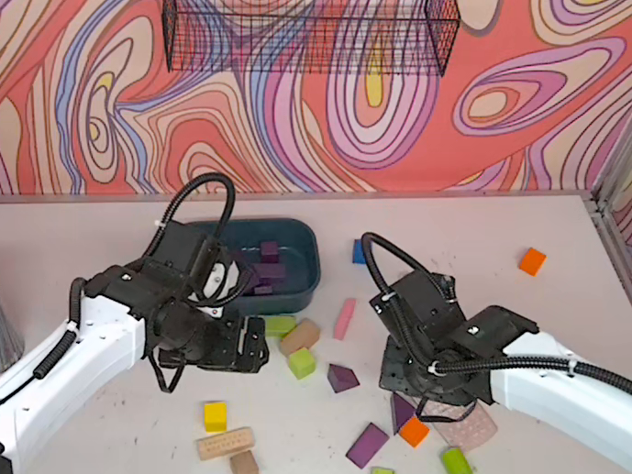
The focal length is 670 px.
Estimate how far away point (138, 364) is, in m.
0.602
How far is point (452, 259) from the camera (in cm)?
113.9
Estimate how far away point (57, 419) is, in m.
0.519
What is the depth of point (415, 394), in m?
0.772
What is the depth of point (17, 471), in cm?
47.6
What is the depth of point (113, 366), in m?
0.571
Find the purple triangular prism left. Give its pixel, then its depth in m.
(340, 379), 0.965 m
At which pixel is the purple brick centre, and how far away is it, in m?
(371, 440), 0.926 m
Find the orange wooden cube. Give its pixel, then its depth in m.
(531, 261), 1.116 m
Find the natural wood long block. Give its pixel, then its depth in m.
(239, 439), 0.921 m
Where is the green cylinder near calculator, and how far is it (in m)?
(454, 460), 0.892 m
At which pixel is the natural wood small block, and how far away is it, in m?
(245, 468), 0.884 m
